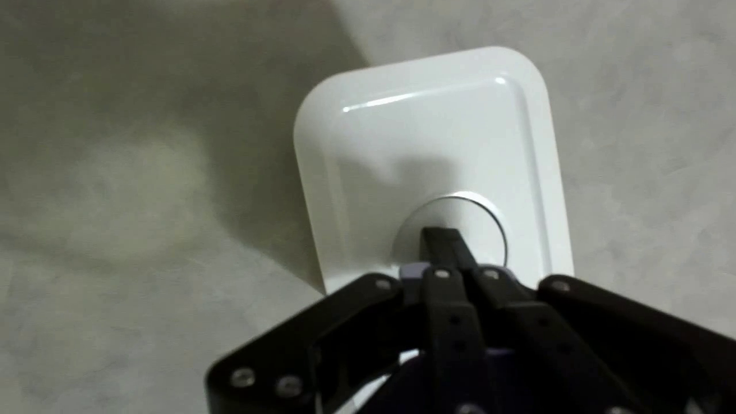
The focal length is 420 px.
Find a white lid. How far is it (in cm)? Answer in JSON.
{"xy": [419, 132], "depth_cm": 16.1}
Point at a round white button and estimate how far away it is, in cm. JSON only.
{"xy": [471, 216], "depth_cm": 17.1}
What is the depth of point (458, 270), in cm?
13.1
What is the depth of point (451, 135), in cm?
16.4
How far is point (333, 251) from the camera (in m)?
0.161
